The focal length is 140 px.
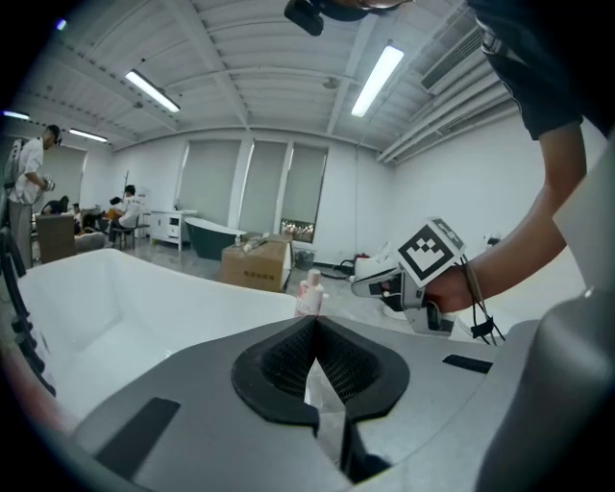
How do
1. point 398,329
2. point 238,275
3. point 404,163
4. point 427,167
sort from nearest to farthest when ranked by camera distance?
point 398,329, point 238,275, point 427,167, point 404,163

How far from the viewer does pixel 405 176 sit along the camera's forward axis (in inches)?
101.81

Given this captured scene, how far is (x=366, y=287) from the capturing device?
0.233 m

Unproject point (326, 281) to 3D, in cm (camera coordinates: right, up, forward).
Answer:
(26.0, -59.4, 240.8)

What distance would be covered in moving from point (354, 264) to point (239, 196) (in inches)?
112.03

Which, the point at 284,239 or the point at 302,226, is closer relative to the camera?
the point at 284,239

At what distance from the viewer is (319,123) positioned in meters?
2.494

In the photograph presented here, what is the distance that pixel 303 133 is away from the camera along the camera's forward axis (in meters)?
2.763

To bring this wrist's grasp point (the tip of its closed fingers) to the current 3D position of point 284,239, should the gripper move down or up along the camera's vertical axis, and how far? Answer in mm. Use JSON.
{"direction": "up", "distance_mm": 131}

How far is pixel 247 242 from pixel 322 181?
7.025 feet

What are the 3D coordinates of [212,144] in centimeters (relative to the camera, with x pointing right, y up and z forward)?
(-232.4, 241.2, 264.9)

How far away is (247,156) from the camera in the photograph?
8.968 ft

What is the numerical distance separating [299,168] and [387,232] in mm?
2438

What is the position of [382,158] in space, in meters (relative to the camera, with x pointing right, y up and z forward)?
(1.607, 1.967, 2.763)

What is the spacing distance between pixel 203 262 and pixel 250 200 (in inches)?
62.51

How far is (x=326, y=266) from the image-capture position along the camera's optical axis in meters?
3.174

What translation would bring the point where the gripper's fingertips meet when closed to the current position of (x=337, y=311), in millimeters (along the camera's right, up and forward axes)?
(295, -690, 1432)

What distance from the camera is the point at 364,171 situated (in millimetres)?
2979

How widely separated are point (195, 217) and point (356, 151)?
399.1cm

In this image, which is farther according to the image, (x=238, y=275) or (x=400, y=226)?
(x=400, y=226)

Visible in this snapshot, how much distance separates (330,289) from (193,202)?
138.83 inches

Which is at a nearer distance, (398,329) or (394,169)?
(398,329)

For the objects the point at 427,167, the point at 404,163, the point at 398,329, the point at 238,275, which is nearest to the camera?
the point at 398,329

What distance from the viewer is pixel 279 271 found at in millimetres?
1676

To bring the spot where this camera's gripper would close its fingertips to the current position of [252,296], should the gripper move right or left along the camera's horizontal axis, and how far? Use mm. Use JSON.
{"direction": "left", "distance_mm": 266}

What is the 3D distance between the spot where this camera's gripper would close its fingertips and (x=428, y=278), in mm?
148

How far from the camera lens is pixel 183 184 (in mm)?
2696
